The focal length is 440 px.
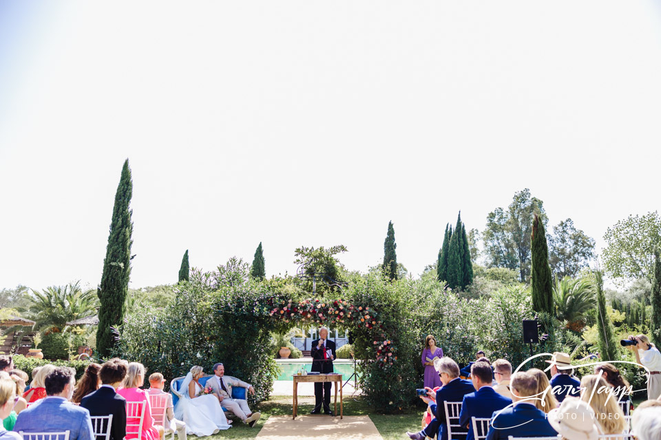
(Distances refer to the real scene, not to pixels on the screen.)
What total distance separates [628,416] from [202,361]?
847 cm

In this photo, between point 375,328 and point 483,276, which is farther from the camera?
point 483,276

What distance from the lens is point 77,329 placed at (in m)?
17.6

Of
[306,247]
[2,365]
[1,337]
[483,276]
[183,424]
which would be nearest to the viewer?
[2,365]

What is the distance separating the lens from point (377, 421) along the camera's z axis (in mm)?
8961

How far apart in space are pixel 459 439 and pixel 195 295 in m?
7.82

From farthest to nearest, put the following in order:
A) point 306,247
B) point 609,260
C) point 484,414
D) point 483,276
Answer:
point 483,276
point 609,260
point 306,247
point 484,414

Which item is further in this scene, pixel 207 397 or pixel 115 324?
pixel 115 324

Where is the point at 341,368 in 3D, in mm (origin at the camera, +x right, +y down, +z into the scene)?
(520, 6817, 19938)

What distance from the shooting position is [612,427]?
2475 millimetres

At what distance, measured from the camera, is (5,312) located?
1944 centimetres

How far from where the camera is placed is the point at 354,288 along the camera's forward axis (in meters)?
10.1

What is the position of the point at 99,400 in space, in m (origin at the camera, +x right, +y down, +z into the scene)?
(-1.99, 1.56, 3.76)

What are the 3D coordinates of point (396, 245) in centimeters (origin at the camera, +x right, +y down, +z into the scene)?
(503, 192, 3338)

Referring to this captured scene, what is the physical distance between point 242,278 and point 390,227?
24.0 meters

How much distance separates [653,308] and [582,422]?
13030 millimetres

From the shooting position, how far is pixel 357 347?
10875mm

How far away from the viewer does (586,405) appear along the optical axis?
234 cm

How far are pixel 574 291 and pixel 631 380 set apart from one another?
5.83 metres

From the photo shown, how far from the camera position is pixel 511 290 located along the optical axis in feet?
39.1

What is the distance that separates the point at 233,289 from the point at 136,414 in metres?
5.53

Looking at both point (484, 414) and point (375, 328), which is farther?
point (375, 328)

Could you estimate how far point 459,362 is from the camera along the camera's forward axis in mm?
10383
